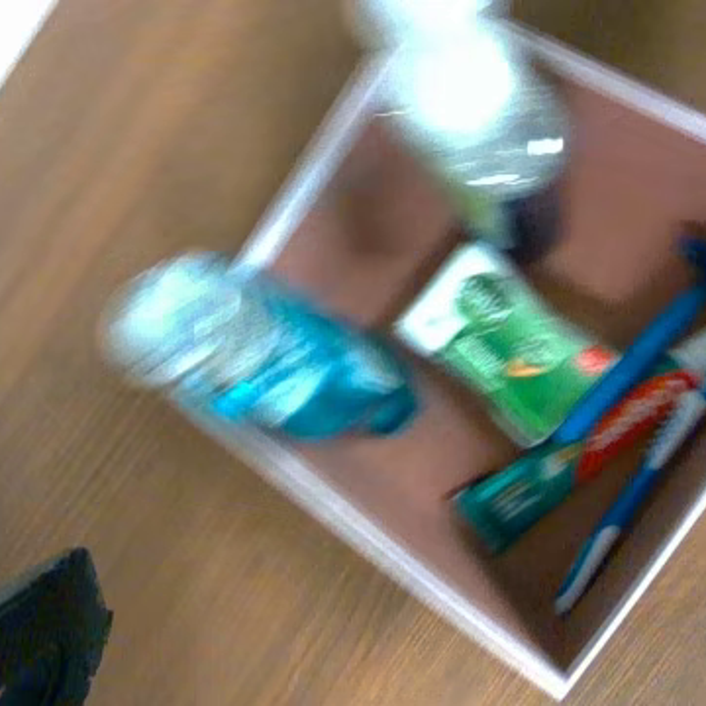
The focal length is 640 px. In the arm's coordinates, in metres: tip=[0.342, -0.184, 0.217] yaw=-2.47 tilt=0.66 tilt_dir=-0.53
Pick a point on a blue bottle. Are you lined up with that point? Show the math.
Blue bottle: pixel (220, 340)
Where the gripper would land if lowered straight down: (534, 492)
Gap right in the picture ≈ -0.067 m
Gap up in the picture ≈ 0.047 m
Picture right, in the arm's axes = (cos(yaw), sin(yaw)) = (cos(-2.47), sin(-2.47)) = (-0.783, -0.622)
Picture up, in the arm's axes = (-sin(yaw), cos(yaw)) = (0.622, -0.783)
Move = gap right * picture right + gap up * picture up = -0.067 * (-0.783, -0.622) + 0.047 * (0.622, -0.783) = (0.082, 0.005) m
Target = tip + move = (0.342, -0.184) + (0.082, 0.005) = (0.424, -0.179) m
Length of the move = sqrt(0.082^2 + 0.005^2) = 0.082 m
Lined up (within 0.02 m)? 0.082 >= 0.02, so no
